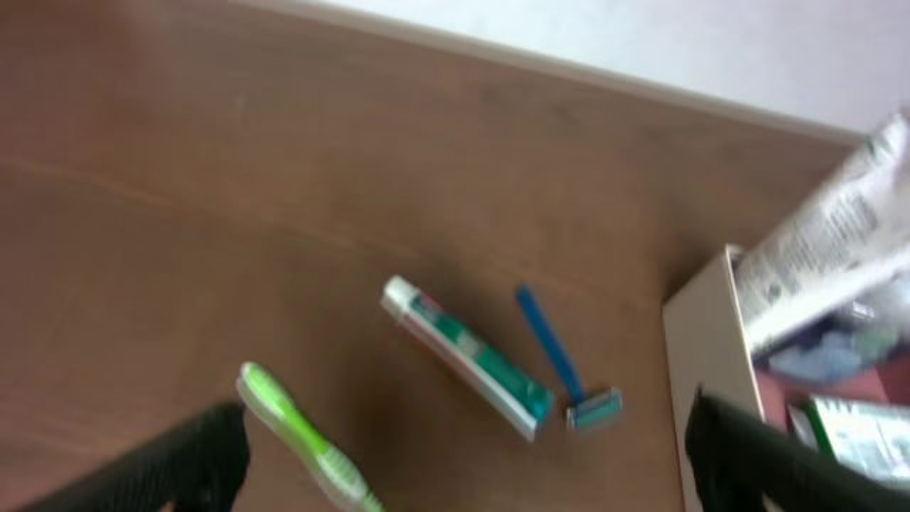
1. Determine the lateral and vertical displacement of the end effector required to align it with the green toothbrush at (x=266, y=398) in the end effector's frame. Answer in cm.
Left 12.6cm, then down 14.4cm.
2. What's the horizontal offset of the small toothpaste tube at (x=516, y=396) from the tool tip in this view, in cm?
Right 4.1cm.
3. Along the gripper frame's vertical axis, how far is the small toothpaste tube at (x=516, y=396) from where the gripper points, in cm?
Down 15.6cm.
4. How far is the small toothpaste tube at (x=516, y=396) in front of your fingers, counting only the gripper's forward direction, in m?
About 0.176m.
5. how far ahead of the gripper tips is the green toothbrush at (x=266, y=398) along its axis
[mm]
About 159mm.
